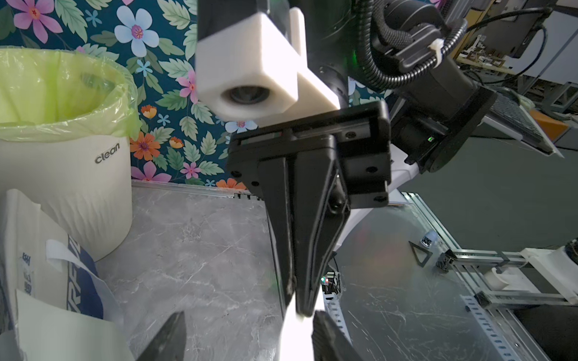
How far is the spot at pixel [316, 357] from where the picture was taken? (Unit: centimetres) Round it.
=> 9 cm.
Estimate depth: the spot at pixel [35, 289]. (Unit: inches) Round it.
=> 7 in.
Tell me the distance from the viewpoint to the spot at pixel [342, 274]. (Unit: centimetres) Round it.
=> 63 cm.
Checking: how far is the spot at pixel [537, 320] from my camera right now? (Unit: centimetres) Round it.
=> 72 cm.
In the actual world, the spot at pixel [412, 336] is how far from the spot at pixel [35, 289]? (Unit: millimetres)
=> 652 mm.
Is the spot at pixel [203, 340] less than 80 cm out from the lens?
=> Yep.
